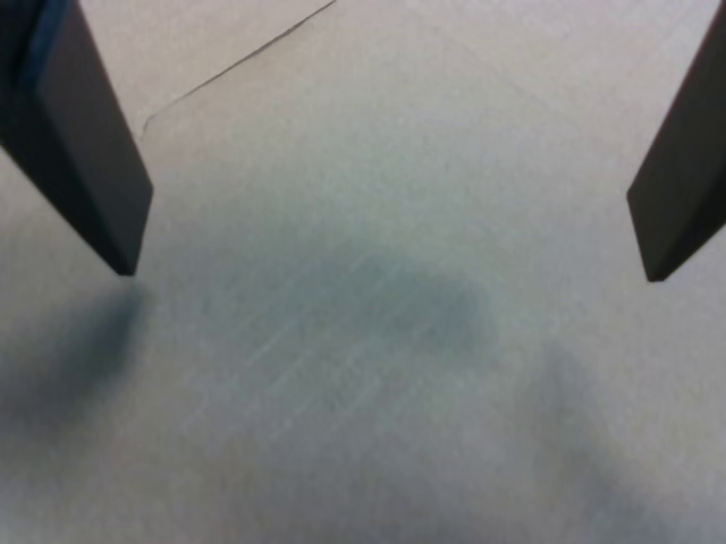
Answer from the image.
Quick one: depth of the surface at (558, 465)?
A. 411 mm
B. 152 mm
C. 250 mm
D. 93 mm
B
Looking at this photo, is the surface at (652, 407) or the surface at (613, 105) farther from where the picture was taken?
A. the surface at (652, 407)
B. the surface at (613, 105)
B
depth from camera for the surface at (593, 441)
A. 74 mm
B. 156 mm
B
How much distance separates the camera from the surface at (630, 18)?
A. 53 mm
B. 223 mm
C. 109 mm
B
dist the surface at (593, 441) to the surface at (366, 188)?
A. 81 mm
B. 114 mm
A
